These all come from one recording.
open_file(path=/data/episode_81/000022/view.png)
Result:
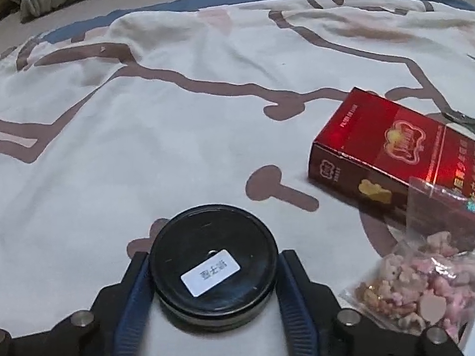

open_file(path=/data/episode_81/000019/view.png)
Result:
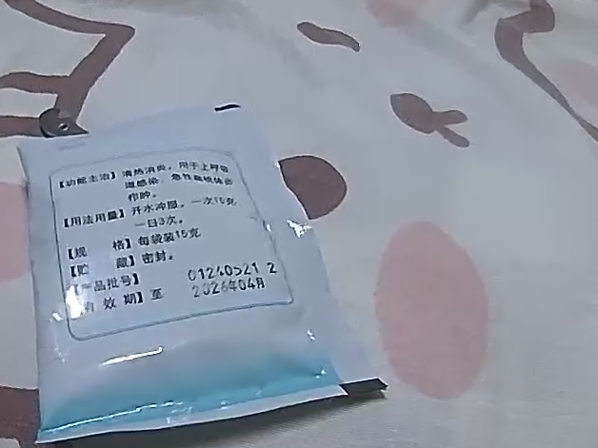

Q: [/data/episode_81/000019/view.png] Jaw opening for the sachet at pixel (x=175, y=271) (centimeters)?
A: Roughly 6.6 cm.
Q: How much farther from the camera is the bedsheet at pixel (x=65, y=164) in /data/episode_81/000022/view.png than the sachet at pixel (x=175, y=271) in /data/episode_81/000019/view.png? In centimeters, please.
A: 3.1 cm.
